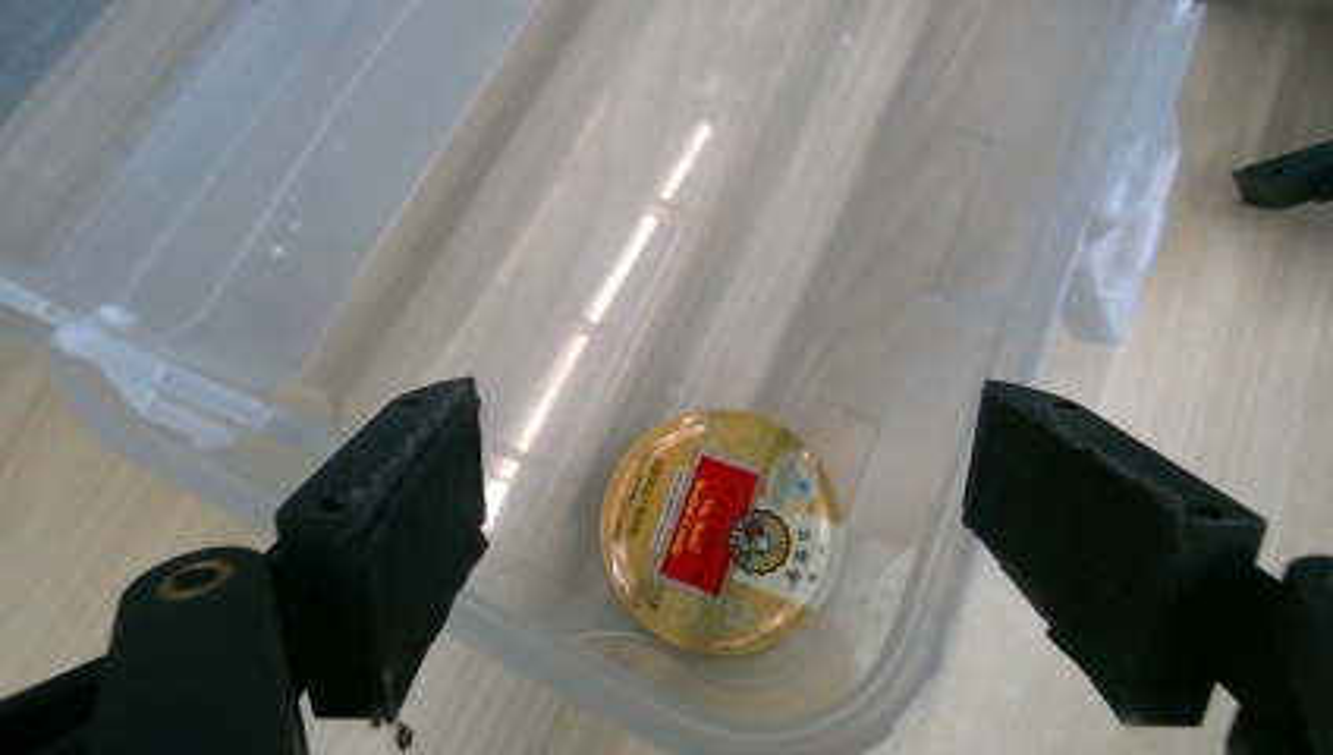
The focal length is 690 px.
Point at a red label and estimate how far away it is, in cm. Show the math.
Pixel: (721, 530)
Opposite edges: (689, 583), (729, 463)
Size in pixels = √((729 - 689)² + (583 - 463)²) = 126 px
True size ≈ 3.6 cm
Distance = focal length × true size / size in pixels = 690 × 3.6 / 126 = 19.7 cm
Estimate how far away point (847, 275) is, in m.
0.245
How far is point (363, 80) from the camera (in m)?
0.278
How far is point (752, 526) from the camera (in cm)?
19.5
